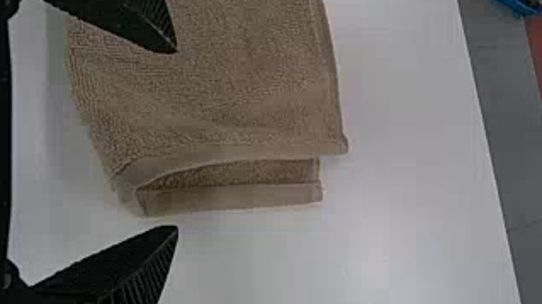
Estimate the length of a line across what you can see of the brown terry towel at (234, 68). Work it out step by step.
Physical size ≈ 18.1 cm
Opposite edges: (71, 82), (333, 61)
Size in the image = √((333 − 71)² + (82 − 61)²) = 263 px
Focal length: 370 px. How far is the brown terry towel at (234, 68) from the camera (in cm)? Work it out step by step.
Distance from the camera = focal length × physical size / size in the image = 370 × 18.1 / 263 = 25.5 cm
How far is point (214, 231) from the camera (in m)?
0.24
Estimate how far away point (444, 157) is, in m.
0.34
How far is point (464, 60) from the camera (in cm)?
37.7
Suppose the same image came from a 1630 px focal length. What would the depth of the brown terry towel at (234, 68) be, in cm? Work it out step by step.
Distance from the camera = focal length × physical size / size in the image = 1630 × 18.1 / 263 = 112.2 cm
